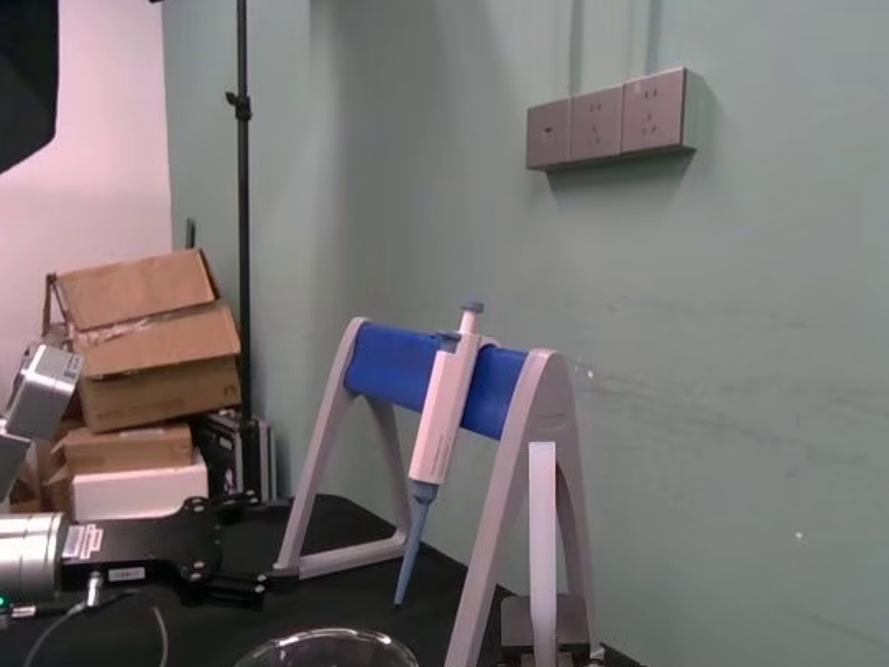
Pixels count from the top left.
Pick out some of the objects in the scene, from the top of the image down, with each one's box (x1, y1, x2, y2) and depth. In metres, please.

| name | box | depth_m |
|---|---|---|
| wall power socket | [526, 67, 705, 171] | 0.761 |
| cardboard box | [44, 250, 240, 432] | 1.711 |
| pipette | [394, 302, 483, 606] | 0.497 |
| cardboard box | [56, 424, 194, 476] | 1.614 |
| white box | [72, 452, 207, 522] | 1.650 |

